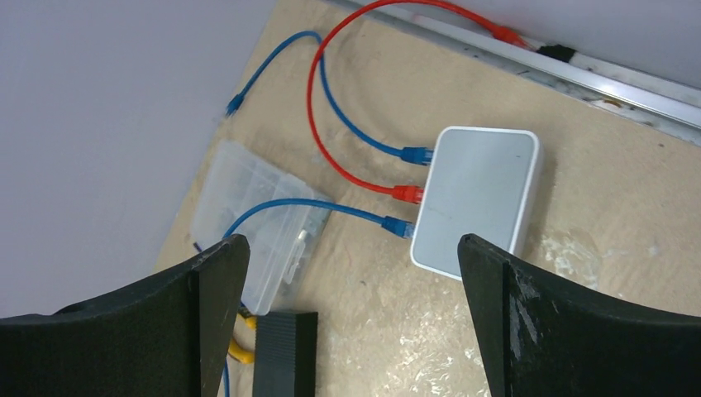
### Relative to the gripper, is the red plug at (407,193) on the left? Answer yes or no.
No.

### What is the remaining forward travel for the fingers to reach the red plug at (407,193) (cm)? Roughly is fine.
Close to 12 cm.

